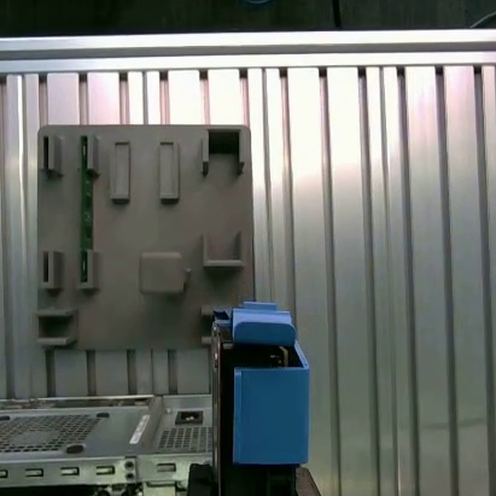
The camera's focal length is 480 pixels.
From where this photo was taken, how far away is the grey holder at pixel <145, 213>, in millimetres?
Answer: 454 millimetres
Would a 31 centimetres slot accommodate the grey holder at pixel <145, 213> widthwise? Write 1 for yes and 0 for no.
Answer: 1
